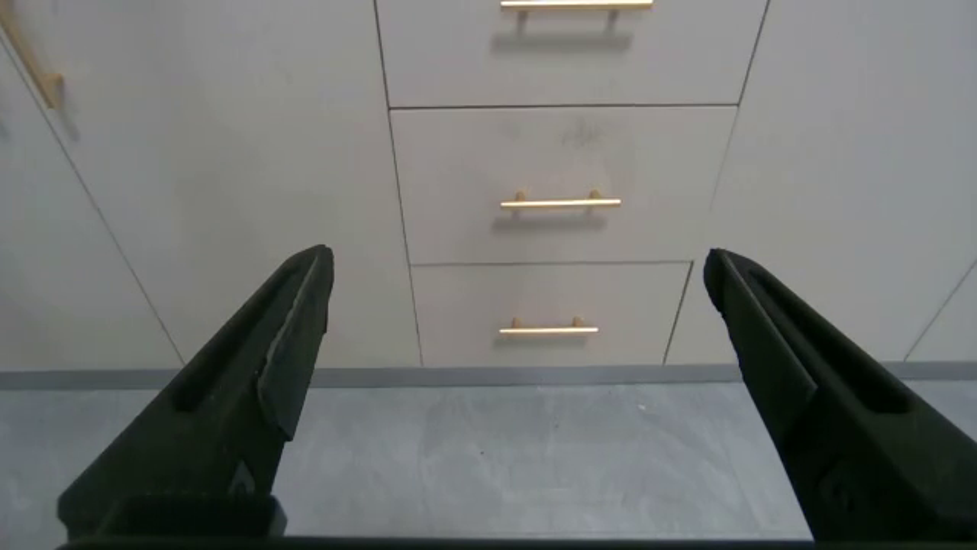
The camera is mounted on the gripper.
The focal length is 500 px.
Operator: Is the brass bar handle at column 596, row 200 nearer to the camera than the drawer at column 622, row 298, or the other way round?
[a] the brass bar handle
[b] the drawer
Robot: a
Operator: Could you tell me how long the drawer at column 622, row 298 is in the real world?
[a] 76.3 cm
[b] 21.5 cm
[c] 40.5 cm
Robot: c
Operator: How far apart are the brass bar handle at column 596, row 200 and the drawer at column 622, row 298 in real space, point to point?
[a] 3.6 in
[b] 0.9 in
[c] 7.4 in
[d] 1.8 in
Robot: c
